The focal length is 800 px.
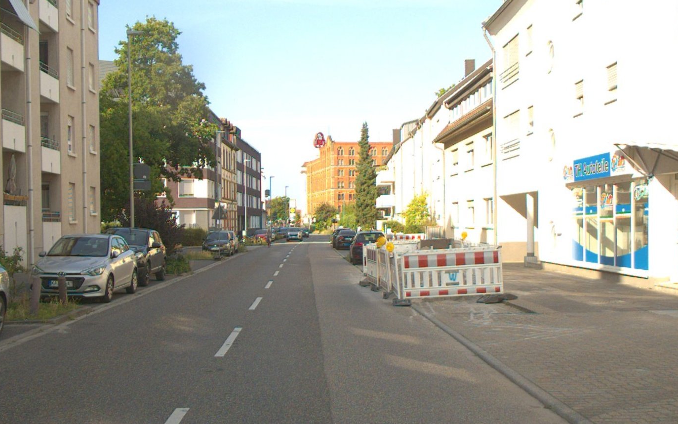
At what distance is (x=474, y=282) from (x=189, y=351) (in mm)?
9754

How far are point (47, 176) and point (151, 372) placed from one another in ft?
85.0

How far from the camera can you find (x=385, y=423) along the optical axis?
21.2 ft

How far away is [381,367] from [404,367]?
0.26 m

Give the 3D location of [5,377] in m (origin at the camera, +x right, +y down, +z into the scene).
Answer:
(-3.74, 1.76, 8.80)

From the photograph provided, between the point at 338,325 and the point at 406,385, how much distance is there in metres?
4.80

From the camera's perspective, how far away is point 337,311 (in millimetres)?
15483

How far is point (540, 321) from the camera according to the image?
13.2 meters

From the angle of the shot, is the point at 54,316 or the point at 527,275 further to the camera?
the point at 527,275

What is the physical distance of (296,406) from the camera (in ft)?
23.0

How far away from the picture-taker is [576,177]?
2328 cm

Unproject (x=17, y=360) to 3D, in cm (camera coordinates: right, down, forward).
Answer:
(-407, 180, 996)

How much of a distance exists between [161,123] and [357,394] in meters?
48.0

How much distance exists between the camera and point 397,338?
11.6 metres

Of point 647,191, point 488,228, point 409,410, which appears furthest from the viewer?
point 488,228

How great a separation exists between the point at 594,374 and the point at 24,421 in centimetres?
574

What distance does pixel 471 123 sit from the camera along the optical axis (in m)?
38.1

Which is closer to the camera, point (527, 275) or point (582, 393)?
point (582, 393)

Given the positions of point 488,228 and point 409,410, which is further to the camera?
point 488,228

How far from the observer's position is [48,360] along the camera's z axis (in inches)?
390

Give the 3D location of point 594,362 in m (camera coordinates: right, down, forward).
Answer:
(2.95, 1.66, 9.25)

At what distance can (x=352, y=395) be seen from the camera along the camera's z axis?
7.61 m

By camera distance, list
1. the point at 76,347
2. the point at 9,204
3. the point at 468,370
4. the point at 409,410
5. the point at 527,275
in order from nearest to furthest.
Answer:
1. the point at 409,410
2. the point at 468,370
3. the point at 76,347
4. the point at 527,275
5. the point at 9,204
